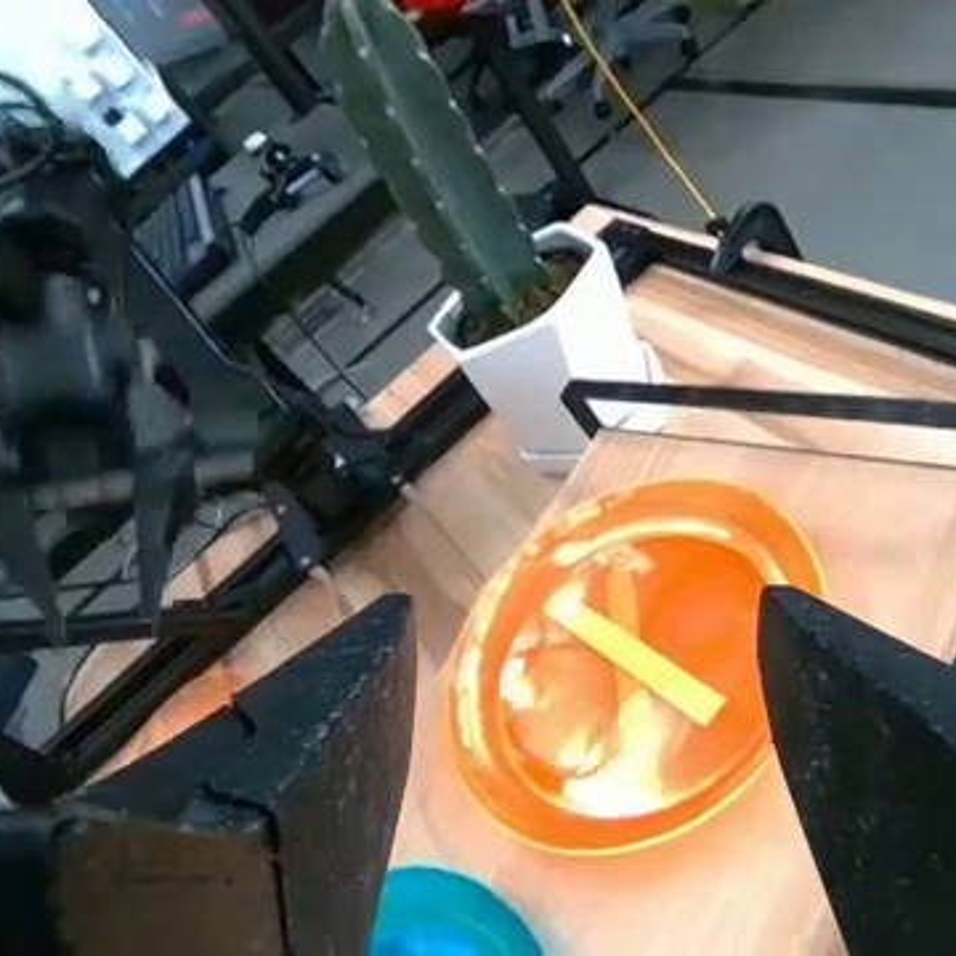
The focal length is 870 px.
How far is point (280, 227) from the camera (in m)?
1.050
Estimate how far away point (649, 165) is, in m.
2.973
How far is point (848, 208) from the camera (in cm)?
223.7
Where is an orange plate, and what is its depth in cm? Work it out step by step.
Location: (705, 606)
Edge pixels: (566, 850), (685, 481)
Size in pixels = sqrt((685 - 566)**2 + (850 - 481)**2) = 388 px
Physical size ~ 15.5 cm
Depth = focal length * physical size / size in pixels = 870 * 15.5 / 388 = 34.8 cm
